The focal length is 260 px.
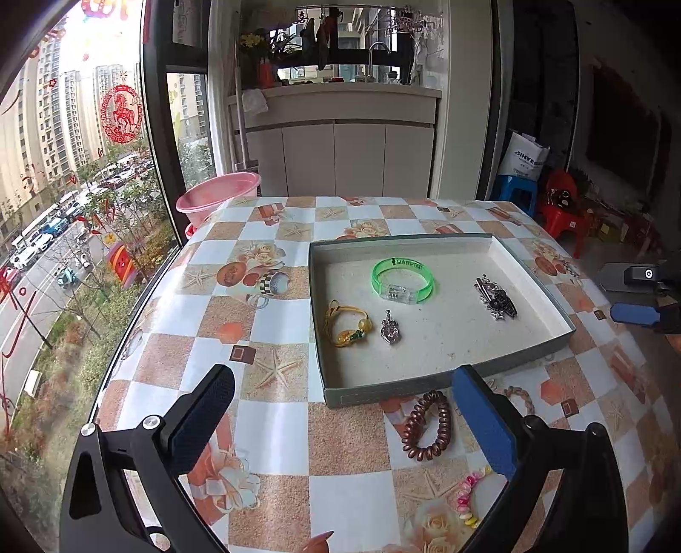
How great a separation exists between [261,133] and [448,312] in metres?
1.430

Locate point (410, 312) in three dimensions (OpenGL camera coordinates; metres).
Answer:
(0.075, -0.024, -0.288)

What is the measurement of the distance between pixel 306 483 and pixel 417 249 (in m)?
0.322

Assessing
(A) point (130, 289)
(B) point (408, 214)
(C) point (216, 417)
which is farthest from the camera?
(A) point (130, 289)

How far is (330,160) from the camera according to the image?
4.552 feet

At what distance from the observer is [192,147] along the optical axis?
3.580 ft

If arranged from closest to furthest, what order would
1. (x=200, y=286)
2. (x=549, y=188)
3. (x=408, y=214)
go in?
(x=200, y=286) → (x=408, y=214) → (x=549, y=188)

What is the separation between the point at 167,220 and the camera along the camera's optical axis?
0.994 metres

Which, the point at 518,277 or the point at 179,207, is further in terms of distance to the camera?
the point at 179,207

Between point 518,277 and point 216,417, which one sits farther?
point 518,277

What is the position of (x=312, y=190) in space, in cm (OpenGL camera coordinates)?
(-19.0, 61.3, -151.8)

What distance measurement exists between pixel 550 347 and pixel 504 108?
4.886 feet

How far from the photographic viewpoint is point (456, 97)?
1004mm

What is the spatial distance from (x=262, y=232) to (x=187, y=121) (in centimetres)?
117.3

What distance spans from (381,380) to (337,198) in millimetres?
432

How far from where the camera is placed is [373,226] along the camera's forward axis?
0.445 meters

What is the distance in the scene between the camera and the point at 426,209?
19.95 inches

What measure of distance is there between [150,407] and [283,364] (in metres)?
0.145

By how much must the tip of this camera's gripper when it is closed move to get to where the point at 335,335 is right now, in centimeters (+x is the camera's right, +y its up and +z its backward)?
(-0.8, -1.1, -13.5)

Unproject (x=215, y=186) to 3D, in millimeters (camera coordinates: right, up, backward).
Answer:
(-619, 505, -1090)

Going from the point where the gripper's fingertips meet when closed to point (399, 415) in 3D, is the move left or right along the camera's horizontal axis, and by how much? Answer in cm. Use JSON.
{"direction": "right", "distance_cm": 4.8}

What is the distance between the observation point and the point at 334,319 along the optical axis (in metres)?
0.283

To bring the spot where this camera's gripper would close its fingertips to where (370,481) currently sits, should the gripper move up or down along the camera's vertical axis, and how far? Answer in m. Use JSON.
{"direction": "down", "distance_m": 0.109}

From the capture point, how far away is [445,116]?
1107mm

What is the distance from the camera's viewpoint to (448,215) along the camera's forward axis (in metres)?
0.492

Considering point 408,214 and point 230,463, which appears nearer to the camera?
point 230,463

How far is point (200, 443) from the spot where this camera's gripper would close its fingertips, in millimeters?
80
